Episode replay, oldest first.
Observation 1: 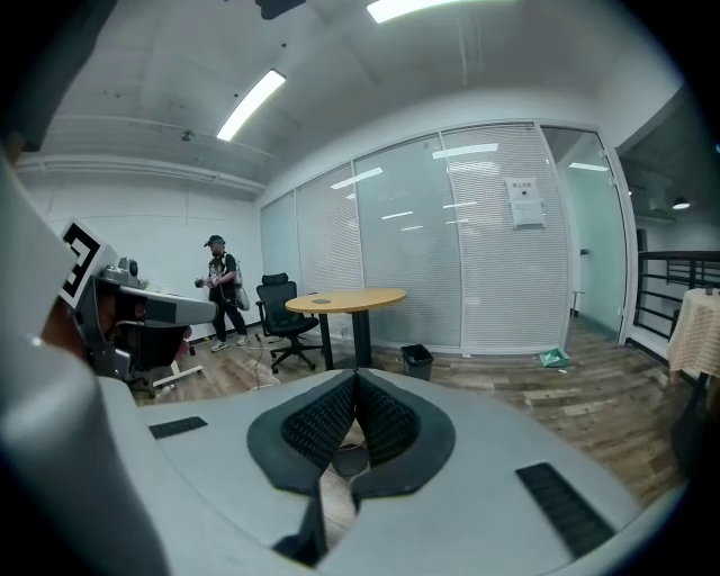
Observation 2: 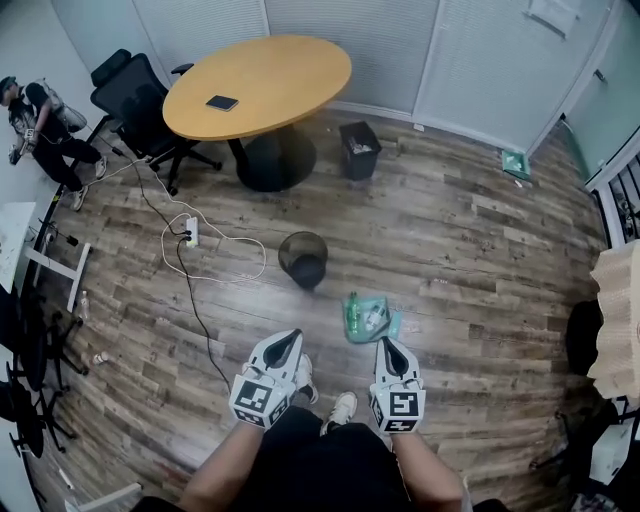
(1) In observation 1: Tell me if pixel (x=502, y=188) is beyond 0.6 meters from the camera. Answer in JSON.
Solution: {"result": true}
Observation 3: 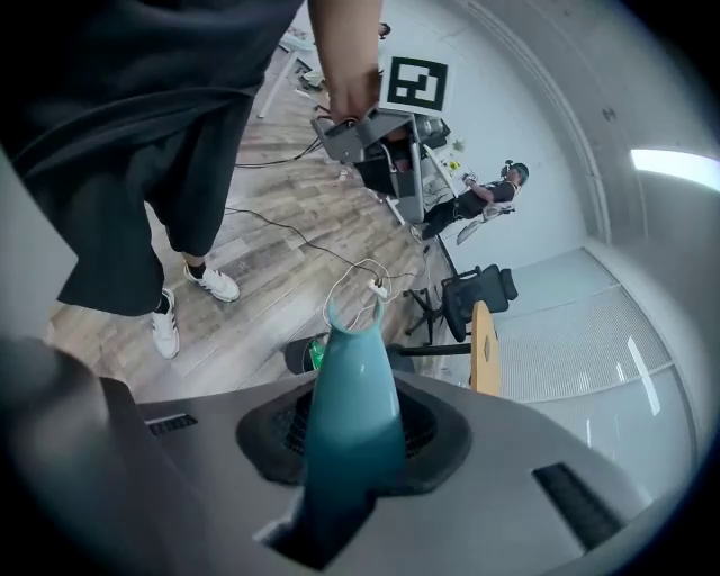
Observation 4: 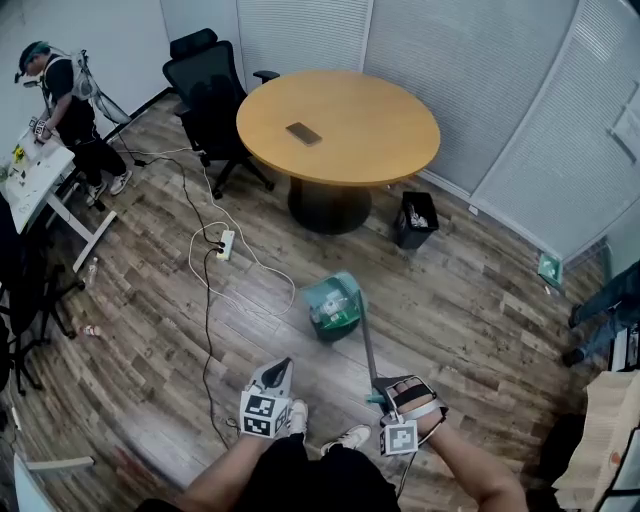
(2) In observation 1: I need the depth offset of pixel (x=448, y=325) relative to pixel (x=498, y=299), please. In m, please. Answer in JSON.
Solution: {"result_m": 0.27}
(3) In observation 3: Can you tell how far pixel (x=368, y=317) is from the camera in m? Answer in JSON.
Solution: {"result_m": 1.26}
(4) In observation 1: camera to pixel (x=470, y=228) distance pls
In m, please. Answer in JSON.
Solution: {"result_m": 1.39}
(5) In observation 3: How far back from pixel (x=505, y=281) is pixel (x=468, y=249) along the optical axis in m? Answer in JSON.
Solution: {"result_m": 1.13}
